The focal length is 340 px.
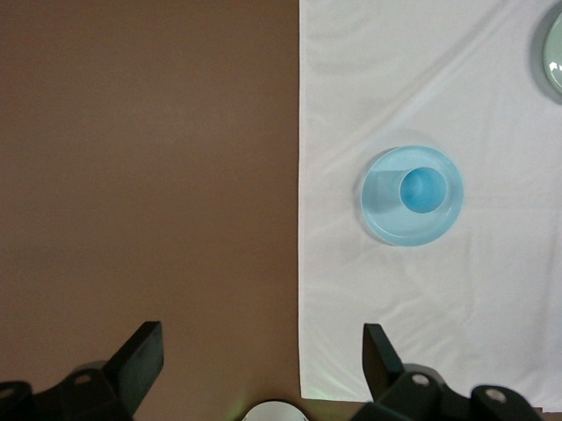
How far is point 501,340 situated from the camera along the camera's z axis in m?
0.673

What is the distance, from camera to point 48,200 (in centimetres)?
64.5

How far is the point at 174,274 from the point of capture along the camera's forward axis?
66.6 cm

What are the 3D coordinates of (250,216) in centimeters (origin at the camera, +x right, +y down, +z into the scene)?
(-6.2, 0.4, 64.0)

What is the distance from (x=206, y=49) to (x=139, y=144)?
0.208 metres

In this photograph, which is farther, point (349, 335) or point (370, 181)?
point (349, 335)

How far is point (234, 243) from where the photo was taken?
2.135 ft

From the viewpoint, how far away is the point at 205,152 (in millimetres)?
620

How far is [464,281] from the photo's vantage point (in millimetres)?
653

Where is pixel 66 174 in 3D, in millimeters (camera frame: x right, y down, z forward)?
(-409, -76, 635)

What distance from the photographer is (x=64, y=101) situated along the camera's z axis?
61.0cm

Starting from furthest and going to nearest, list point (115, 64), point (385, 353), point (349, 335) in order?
point (349, 335)
point (115, 64)
point (385, 353)

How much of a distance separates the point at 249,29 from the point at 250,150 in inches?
8.07

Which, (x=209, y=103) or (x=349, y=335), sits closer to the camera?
(x=209, y=103)

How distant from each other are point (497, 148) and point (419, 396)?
2.093 ft

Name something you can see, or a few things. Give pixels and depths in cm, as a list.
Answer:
- blue plate [384, 220]: 62.9 cm
- blue cup [421, 190]: 60.6 cm

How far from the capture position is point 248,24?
57.8 cm

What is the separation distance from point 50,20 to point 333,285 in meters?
0.694
